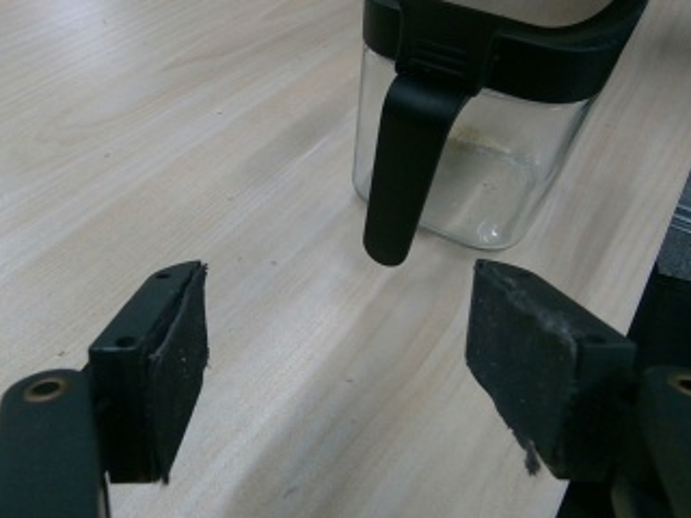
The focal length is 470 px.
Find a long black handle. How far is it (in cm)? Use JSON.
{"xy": [422, 108], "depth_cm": 12.0}
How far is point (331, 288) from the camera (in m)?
0.173
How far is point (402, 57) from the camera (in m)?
0.121
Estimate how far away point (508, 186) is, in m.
0.155
